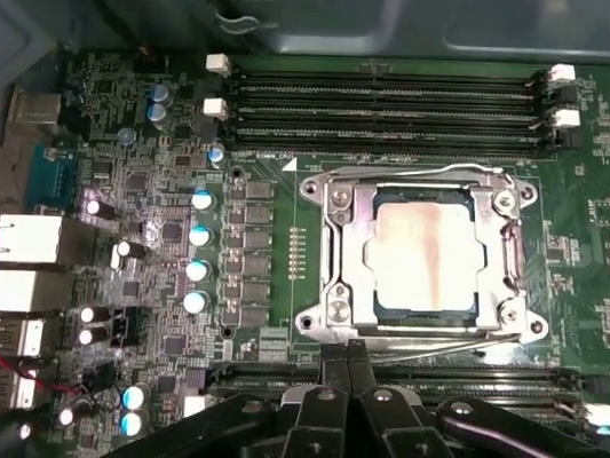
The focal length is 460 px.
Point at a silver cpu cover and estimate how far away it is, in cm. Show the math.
Pixel: (422, 245)
Opposite edges: (321, 260), (522, 254)
Apparent span = √((522 - 321)² + (260 - 254)²) = 201 px
Real span ≈ 8.3 cm
Distance = focal length · real span / apparent span = 460 · 8.3 / 201 = 19.0 cm
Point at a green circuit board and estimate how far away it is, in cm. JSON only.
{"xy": [605, 223], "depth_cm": 19.5}
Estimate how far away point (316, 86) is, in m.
0.203
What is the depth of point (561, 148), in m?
0.187
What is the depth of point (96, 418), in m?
0.175
